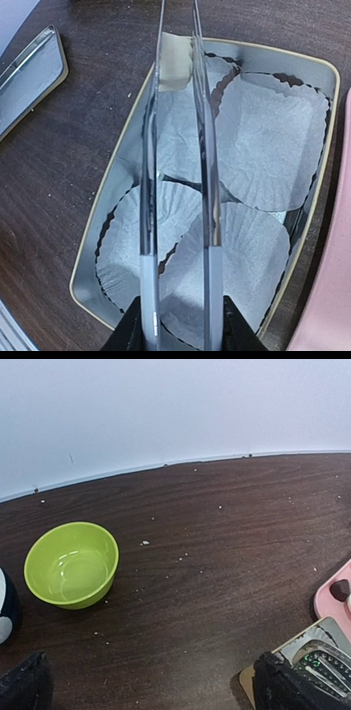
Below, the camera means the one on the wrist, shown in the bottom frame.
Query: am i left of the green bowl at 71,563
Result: Nope
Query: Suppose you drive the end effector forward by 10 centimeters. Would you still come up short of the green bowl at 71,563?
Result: Yep
